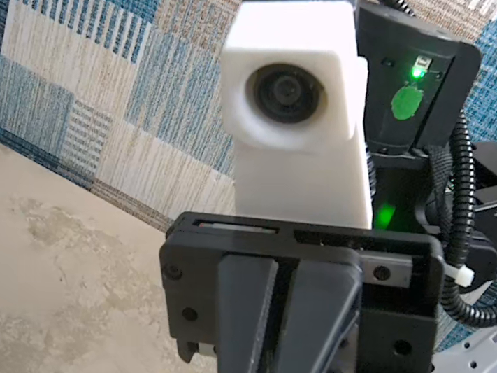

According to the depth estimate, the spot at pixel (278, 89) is 13.3 cm from the camera.
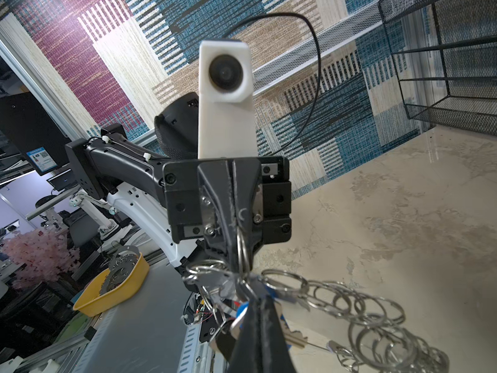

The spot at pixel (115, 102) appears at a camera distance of 66.6 cm.
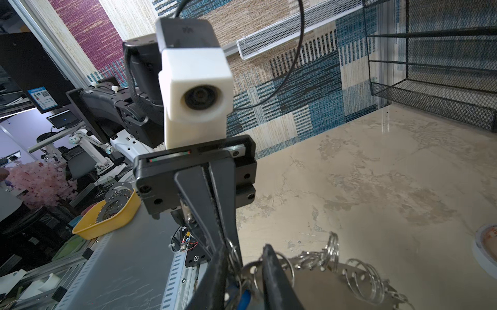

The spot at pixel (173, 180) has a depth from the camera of 12.5 cm.
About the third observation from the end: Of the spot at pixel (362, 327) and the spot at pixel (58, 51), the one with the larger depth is the spot at pixel (58, 51).
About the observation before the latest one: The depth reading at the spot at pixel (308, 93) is 65.3 cm.
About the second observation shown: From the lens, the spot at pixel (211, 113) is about 15.9 cm away.
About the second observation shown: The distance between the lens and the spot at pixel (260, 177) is 14.8 cm.
